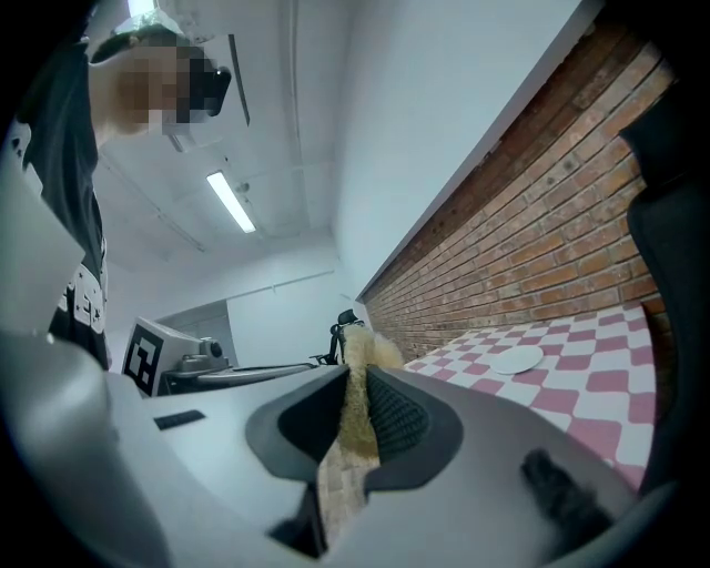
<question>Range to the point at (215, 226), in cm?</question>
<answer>Looks like 249.3 centimeters.</answer>
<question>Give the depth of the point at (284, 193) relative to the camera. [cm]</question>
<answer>That's 236.0 centimeters.</answer>
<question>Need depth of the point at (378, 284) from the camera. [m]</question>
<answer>Roughly 2.100 meters.</answer>
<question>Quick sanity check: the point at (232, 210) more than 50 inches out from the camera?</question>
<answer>yes</answer>
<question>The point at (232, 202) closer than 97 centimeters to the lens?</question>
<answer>no</answer>
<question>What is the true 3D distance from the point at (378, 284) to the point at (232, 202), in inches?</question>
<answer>About 86.8 inches.</answer>
